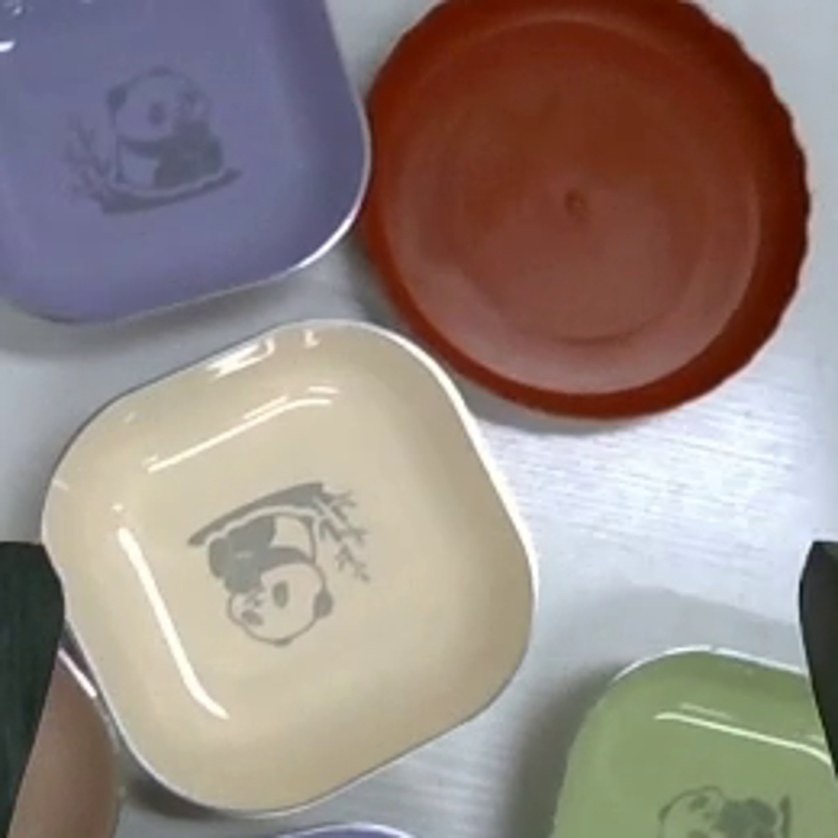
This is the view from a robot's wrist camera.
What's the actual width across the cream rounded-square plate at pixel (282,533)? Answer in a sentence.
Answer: That'd be about 14.5 cm.
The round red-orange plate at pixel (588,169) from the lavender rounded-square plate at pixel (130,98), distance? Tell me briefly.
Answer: About 16.9 cm, straight-line.
